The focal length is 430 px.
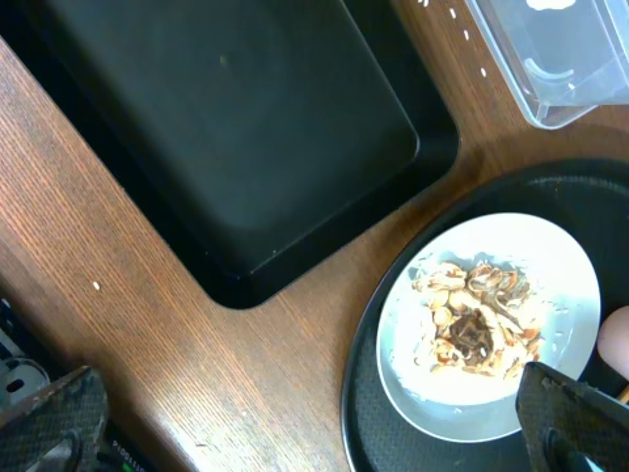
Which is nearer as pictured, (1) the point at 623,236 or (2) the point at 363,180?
(2) the point at 363,180

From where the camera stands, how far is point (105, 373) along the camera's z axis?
11.83 inches

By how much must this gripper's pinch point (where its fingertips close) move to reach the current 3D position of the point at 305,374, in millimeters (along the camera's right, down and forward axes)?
(-6, 73, 233)

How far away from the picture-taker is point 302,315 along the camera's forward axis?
31.8 cm

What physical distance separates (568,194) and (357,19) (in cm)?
21.2

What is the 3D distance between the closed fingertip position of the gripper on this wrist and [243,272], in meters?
0.213

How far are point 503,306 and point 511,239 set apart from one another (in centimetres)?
5.2

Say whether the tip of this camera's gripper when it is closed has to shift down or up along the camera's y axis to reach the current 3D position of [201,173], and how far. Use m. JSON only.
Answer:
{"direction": "up", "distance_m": 0.075}

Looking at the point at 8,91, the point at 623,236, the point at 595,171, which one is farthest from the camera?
the point at 623,236

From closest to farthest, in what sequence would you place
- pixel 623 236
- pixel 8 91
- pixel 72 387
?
pixel 72 387
pixel 8 91
pixel 623 236

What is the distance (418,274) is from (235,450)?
0.647ft

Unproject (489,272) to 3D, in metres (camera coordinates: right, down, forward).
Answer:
(0.134, 0.028, 0.325)

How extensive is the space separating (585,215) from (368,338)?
0.202 meters

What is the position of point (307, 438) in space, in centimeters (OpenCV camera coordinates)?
(-0.6, 16.2, 34.0)

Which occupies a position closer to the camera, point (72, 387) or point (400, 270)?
point (72, 387)

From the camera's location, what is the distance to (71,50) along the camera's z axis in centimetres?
25.7

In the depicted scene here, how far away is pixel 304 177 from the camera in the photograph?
0.297 meters

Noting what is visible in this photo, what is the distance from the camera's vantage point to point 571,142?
330 millimetres

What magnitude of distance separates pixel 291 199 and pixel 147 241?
0.334 ft

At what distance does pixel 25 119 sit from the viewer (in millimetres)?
260

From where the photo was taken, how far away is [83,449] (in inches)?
3.36

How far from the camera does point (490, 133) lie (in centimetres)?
31.7

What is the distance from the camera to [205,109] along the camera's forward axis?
27.7cm

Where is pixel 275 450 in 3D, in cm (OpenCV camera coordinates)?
(-3.1, 17.1, 33.7)

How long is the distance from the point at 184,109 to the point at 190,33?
0.047 m

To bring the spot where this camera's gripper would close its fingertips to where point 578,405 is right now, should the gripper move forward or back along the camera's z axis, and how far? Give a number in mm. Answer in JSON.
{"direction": "back", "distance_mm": 21}
